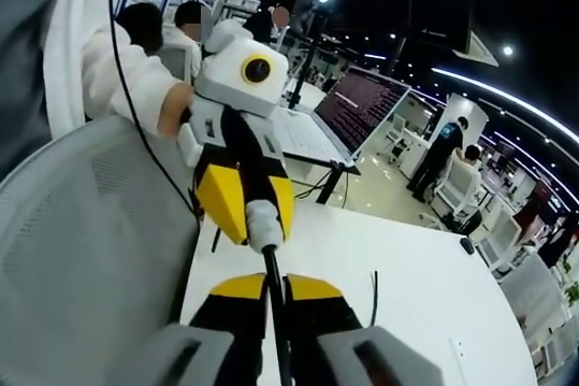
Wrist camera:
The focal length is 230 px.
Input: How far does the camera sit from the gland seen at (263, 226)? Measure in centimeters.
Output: Approximately 12.3 centimeters.
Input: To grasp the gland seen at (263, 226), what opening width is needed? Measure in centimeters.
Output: It measures about 1.9 centimeters.
